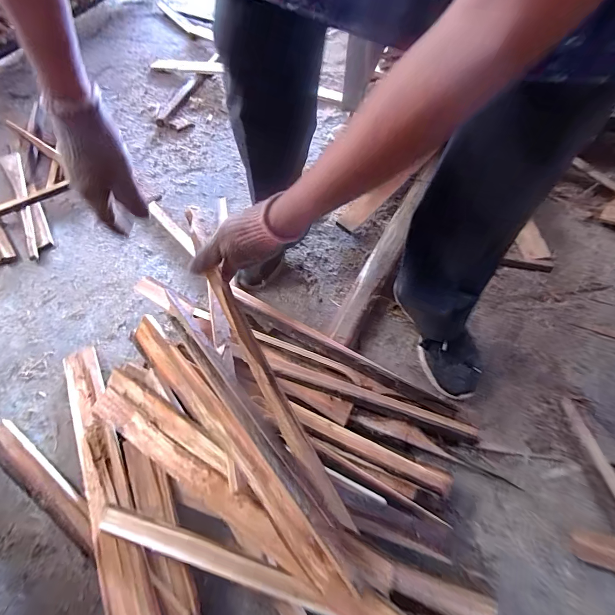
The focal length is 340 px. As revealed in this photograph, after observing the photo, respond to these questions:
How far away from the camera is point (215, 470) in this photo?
1.659 ft

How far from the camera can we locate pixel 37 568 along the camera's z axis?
529 mm

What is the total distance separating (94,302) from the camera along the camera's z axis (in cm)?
78.0

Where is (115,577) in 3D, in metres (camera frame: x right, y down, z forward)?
(-0.267, 0.370, 0.463)

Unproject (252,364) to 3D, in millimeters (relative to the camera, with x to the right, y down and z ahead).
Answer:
(-75, 72, 442)

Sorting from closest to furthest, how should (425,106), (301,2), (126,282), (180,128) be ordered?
(425,106)
(301,2)
(126,282)
(180,128)

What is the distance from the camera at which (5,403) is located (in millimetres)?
653

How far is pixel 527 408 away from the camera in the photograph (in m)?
0.679

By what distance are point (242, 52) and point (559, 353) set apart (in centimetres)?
77.0

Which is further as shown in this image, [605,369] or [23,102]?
[23,102]

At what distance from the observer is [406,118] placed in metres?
0.271

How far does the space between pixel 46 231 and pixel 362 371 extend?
36.13 inches

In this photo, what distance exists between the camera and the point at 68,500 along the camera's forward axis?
0.536m

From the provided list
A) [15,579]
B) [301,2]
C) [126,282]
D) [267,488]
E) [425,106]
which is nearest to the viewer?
[425,106]

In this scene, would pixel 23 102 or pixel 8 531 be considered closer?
pixel 8 531

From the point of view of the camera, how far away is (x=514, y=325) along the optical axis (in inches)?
30.53

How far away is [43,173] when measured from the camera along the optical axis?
101.4 centimetres

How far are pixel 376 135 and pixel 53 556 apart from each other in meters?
0.765

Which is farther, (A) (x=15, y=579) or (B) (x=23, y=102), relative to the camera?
(B) (x=23, y=102)

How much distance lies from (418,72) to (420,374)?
0.559 m

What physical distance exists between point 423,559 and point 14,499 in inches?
26.78

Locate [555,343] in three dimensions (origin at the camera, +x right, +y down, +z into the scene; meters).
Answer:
(0.488, 0.069, 0.742)

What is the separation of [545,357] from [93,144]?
2.748 ft
